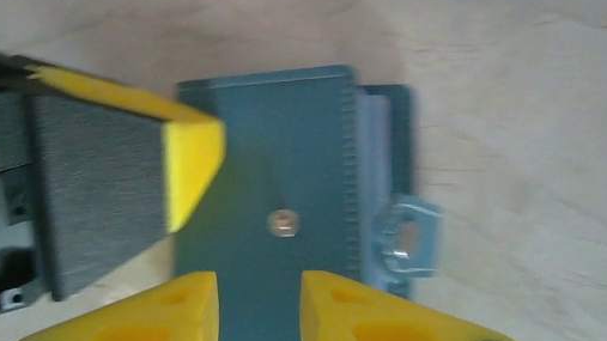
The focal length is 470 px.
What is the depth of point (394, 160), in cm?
16.0
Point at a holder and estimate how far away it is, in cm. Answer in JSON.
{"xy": [280, 177], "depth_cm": 15.8}
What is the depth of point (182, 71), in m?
0.19
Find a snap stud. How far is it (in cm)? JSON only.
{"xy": [283, 220], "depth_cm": 15.6}
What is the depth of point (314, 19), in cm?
17.5
